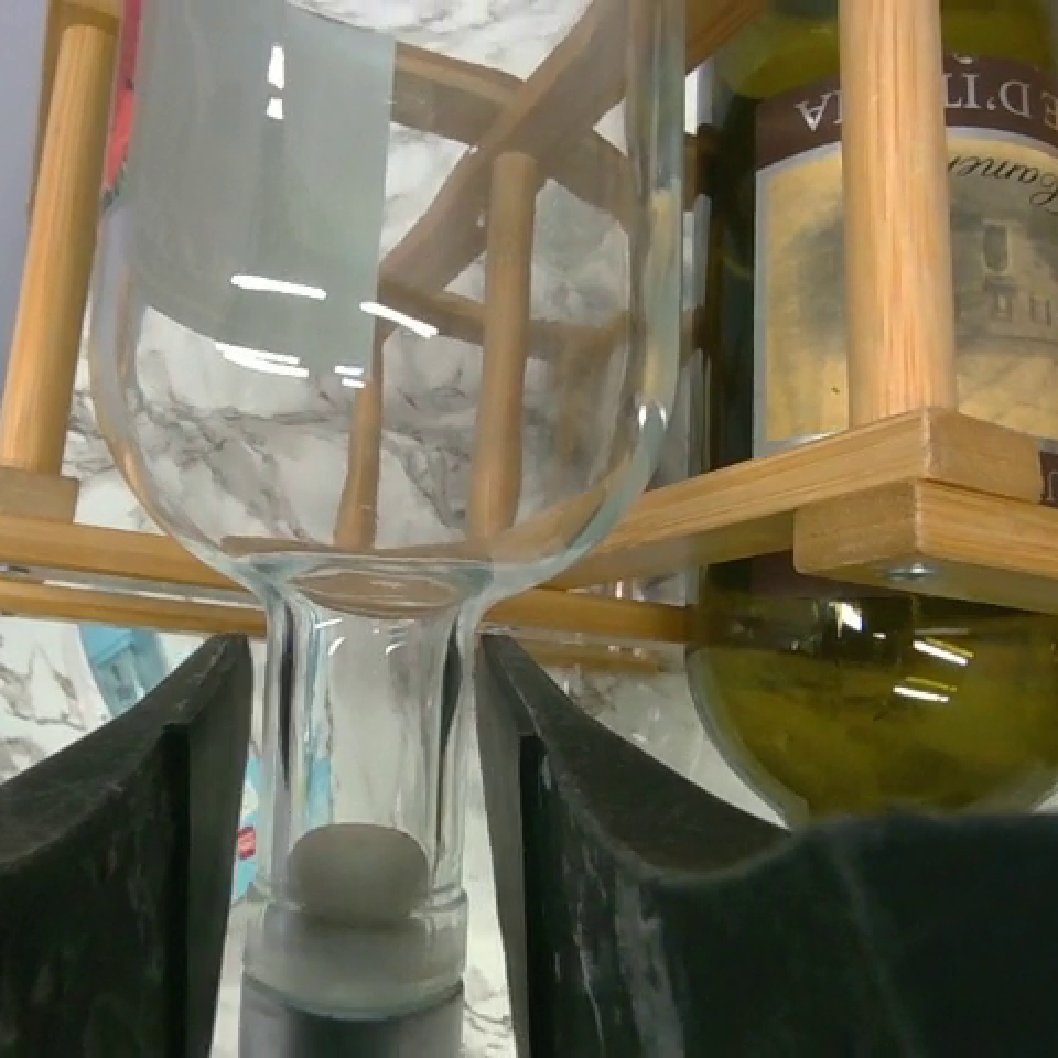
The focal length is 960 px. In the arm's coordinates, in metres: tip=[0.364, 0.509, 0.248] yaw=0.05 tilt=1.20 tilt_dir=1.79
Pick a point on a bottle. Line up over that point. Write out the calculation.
Bottle: at (366, 728)
Going straight down, the gripper lands at: (368, 656)
Error right in the image ~ 0.007 m
Error up in the image ~ -0.012 m
Image right, in the arm's axes = (cos(yaw), sin(yaw)) = (cos(0.05), sin(0.05)) = (0.999, 0.050)
Image up, in the arm's axes = (-sin(yaw), cos(yaw)) = (-0.050, 0.999)
Move = error right * image right + error up * image up = 0.007 * (0.999, 0.050) + (-0.012) * (-0.050, 0.999) = (0.008, -0.012) m
New position = tip + move = (0.364, 0.509) + (0.008, -0.012) = (0.372, 0.497) m
Length of the move = sqrt(0.008**2 + (-0.012)**2) = 0.014 m
Lined up before moving (within 0.02 m)? 0.014 < 0.02, so yes
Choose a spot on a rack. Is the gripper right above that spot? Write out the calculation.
Rack: at (895, 497)
Going straight down, the gripper lands at: (368, 656)
Error right in the image ~ 0.075 m
Error up in the image ~ 0.012 m
Image right, in the arm's axes = (cos(yaw), sin(yaw)) = (cos(0.05), sin(0.05)) = (0.999, 0.050)
Image up, in the arm's axes = (-sin(yaw), cos(yaw)) = (-0.050, 0.999)
Move = error right * image right + error up * image up = 0.075 * (0.999, 0.050) + 0.012 * (-0.050, 0.999) = (0.074, 0.016) m
New position = tip + move = (0.364, 0.509) + (0.074, 0.016) = (0.438, 0.525) m
Length of the move = sqrt(0.074**2 + 0.016**2) = 0.076 m
Lined up (within 0.02 m)? 0.076 >= 0.02, so no
